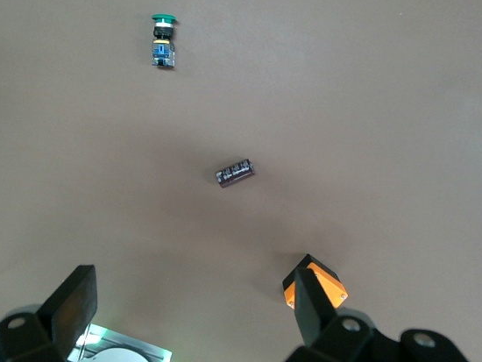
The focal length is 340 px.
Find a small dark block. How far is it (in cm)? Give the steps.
Location: (230, 175)
Edge pixels: (217, 181), (251, 165)
Apparent size = sqrt((251 - 217)^2 + (181 - 165)^2) = 38 px
Physical size: about 6.3 cm
Distance = focal length * physical size / apparent size = 340 * 6.3 / 38 = 56.4 cm
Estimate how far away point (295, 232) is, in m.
0.61
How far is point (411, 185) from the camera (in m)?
0.58
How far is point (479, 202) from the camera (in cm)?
58.2
